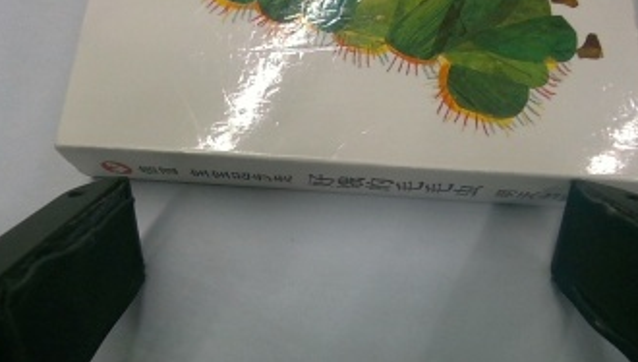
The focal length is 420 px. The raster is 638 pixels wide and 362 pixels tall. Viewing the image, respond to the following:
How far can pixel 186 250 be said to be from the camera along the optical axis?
95 millimetres

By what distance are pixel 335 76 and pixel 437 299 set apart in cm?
5.4

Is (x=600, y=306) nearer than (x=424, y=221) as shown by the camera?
Yes

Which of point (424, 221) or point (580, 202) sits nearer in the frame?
point (580, 202)

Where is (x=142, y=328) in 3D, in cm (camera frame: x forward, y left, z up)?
(8.8, 3.8, -3.1)

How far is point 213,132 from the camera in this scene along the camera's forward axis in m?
0.091

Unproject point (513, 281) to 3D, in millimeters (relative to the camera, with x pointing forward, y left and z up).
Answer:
(92, -43, -22)

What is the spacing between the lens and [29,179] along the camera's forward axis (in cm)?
10.2

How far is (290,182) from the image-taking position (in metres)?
0.097

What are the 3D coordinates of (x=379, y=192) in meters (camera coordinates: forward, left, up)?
(0.098, -0.014, -0.003)

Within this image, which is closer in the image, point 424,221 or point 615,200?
point 615,200

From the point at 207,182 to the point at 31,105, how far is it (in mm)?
54

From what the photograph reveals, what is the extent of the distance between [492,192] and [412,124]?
0.024 meters

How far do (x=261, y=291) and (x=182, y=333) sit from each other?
19 mm

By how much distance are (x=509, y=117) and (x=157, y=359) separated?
0.091 metres

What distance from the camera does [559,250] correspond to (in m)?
0.083

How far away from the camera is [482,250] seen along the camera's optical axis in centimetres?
9.5

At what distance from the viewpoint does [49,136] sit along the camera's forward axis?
0.107 m

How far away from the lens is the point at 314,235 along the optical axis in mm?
97

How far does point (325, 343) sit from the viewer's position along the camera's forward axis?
0.087 metres

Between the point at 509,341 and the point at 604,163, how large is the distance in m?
0.042
